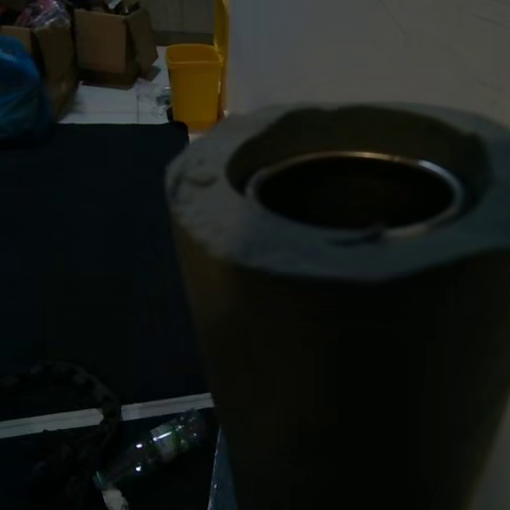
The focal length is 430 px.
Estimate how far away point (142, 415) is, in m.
0.798
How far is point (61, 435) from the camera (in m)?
0.759
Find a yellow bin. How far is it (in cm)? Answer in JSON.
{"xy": [196, 66], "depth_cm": 153.3}
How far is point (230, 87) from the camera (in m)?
1.473
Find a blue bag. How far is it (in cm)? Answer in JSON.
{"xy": [9, 92], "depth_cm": 136.5}
